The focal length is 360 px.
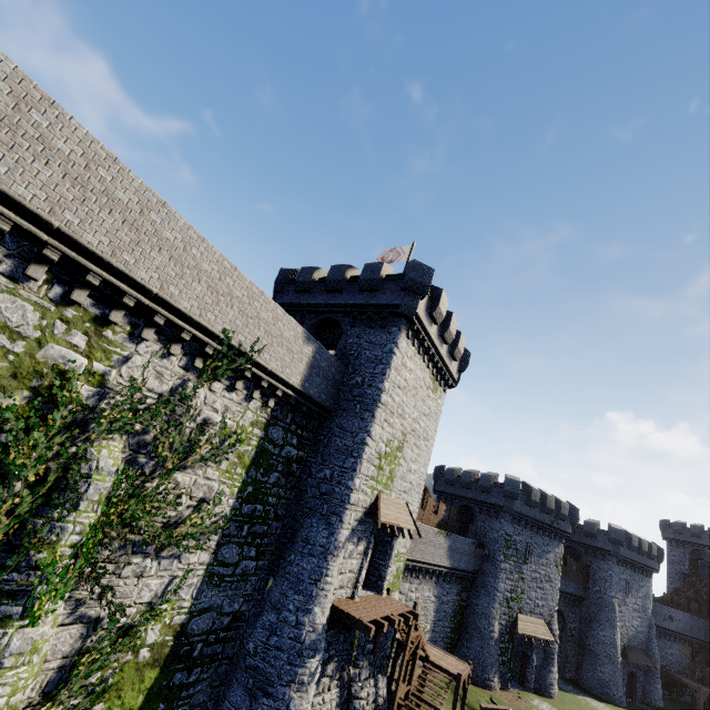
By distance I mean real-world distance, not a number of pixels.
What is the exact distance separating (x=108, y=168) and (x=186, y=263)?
3.05 m

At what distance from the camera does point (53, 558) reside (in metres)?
8.59

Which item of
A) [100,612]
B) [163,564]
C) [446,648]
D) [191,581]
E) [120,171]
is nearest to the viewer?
[120,171]

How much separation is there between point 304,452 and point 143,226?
12.1m

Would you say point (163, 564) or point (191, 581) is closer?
point (163, 564)

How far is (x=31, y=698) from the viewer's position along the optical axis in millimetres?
9297

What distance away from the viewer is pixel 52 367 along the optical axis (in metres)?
8.93

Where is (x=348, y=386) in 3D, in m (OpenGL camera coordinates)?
(-0.33, -1.69, -18.95)

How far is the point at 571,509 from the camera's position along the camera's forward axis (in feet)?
127

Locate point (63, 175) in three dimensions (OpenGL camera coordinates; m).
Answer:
(-7.02, 4.32, -8.56)

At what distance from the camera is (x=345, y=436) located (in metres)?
17.6

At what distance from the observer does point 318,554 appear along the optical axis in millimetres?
15320

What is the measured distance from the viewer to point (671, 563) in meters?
59.4

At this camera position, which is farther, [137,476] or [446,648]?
[446,648]

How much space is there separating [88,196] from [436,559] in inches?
1252

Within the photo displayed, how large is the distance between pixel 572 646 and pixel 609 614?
567cm

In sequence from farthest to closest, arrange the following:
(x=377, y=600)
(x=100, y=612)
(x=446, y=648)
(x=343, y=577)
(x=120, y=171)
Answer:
(x=446, y=648) → (x=377, y=600) → (x=343, y=577) → (x=100, y=612) → (x=120, y=171)

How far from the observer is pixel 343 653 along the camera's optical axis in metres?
17.4

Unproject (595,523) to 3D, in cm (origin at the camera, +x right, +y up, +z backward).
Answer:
(3013, -2108, -4453)

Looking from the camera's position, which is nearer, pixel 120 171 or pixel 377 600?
pixel 120 171

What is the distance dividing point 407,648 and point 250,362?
17230 millimetres

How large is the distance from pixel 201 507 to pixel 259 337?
6630 millimetres

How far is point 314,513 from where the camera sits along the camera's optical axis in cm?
1652
